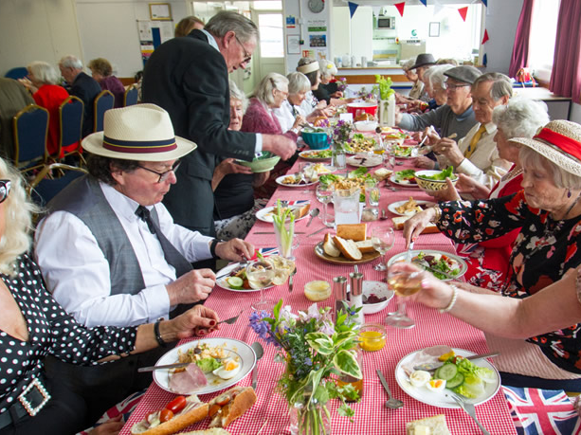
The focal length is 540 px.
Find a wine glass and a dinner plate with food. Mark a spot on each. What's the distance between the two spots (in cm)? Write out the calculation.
Wine glass: pixel (403, 291), depth ≈ 140.7 cm
Dinner plate with food: pixel (446, 376), depth ≈ 127.7 cm
Difference in the image plane ≈ 20.3 cm
Depth difference = 140.7 - 127.7 = 13.0 cm
Straight-line distance = √(difference in the image plane² + depth difference²) = √(20.3² + 13.0²) = 24.1 cm
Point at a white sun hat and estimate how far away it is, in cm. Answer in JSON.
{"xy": [137, 135], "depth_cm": 175.6}
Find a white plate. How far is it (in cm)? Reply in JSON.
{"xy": [441, 395], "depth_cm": 124.7}
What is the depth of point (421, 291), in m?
1.43
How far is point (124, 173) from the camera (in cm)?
176.9
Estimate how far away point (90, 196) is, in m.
1.72
